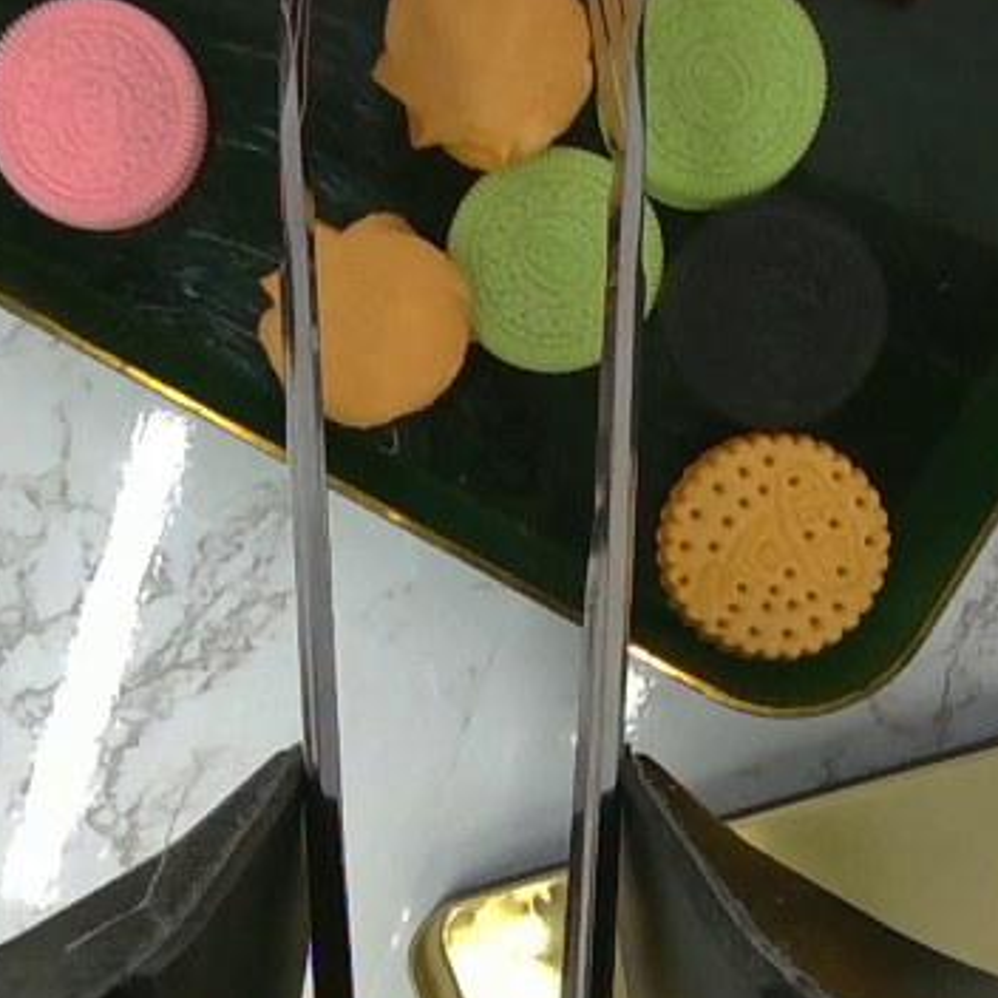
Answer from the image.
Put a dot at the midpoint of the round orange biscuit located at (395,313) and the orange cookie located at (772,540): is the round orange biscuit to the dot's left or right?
left
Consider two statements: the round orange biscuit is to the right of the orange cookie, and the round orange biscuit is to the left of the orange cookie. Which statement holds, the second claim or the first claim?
the second claim
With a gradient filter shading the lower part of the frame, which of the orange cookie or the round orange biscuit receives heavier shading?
the orange cookie
